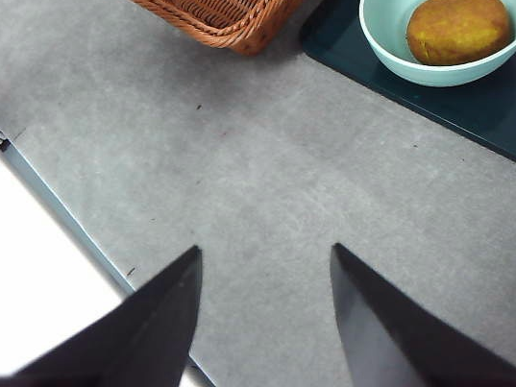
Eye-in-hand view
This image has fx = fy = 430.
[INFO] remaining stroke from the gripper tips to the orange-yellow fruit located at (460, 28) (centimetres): 21.0
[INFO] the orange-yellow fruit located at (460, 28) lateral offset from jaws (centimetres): 13.5 to the right
